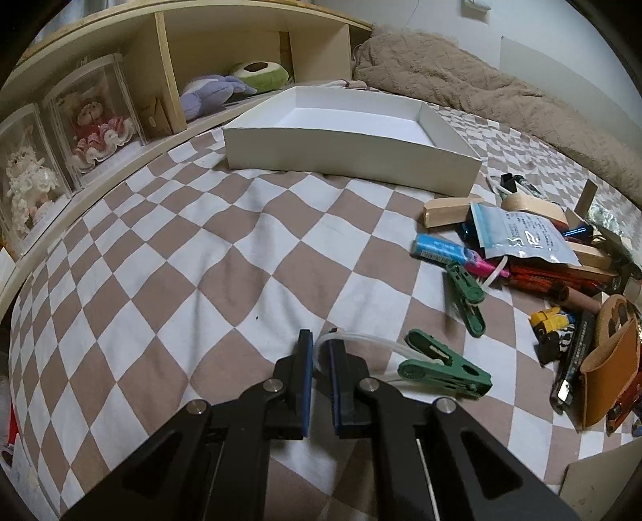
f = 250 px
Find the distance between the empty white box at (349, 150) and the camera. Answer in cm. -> 20.7 centimeters
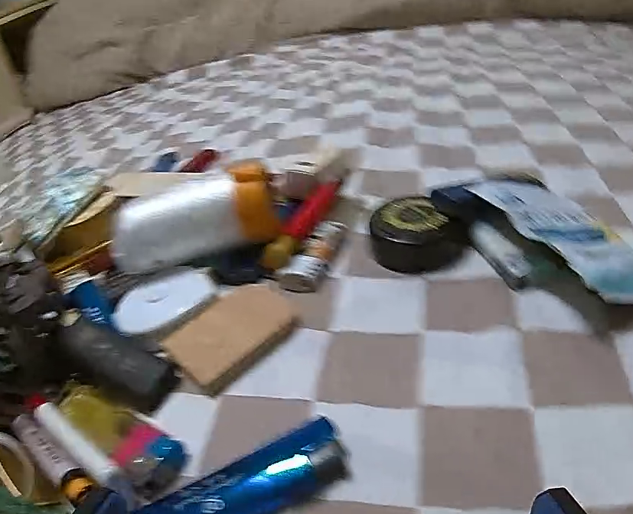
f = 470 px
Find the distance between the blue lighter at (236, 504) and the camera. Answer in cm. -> 12.9 centimeters
